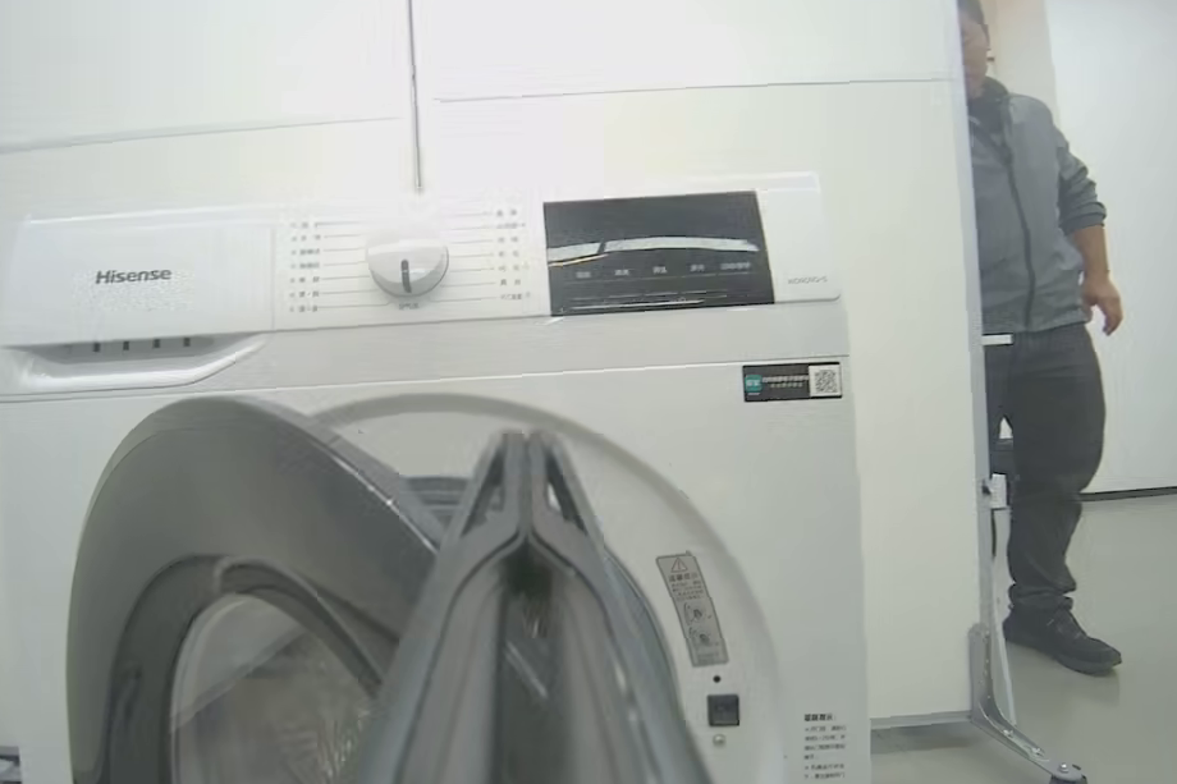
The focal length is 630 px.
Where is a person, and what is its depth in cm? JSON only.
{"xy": [1034, 287], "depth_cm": 130.6}
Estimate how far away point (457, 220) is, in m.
0.39
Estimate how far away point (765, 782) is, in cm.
40.6
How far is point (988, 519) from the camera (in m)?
1.06
